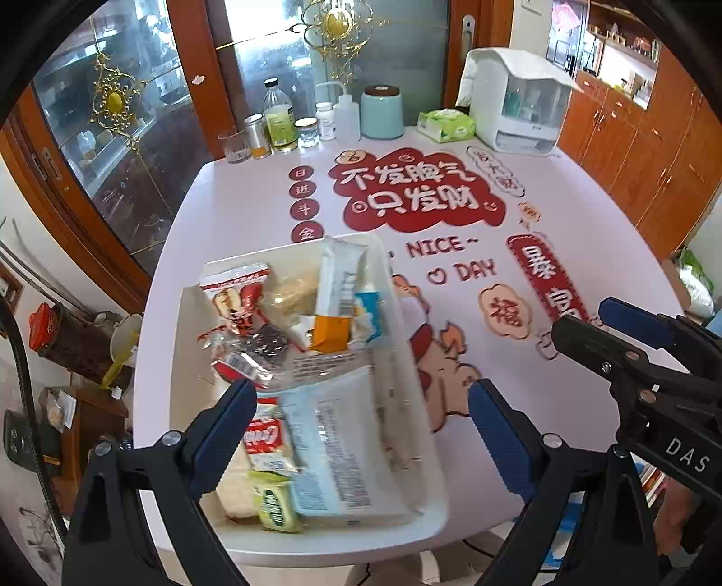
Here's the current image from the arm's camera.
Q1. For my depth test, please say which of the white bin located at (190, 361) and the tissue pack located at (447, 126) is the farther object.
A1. tissue pack

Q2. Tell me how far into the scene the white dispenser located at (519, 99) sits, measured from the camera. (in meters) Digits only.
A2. 0.458

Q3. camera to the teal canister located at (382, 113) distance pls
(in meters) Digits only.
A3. 0.552

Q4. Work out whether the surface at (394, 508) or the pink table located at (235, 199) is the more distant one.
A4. pink table located at (235, 199)

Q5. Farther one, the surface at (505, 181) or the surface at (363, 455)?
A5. surface at (505, 181)

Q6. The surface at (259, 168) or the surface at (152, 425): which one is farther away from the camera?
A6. surface at (259, 168)

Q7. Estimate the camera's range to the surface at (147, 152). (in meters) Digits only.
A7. 0.603

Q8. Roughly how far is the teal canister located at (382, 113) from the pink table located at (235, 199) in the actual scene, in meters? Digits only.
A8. 0.400

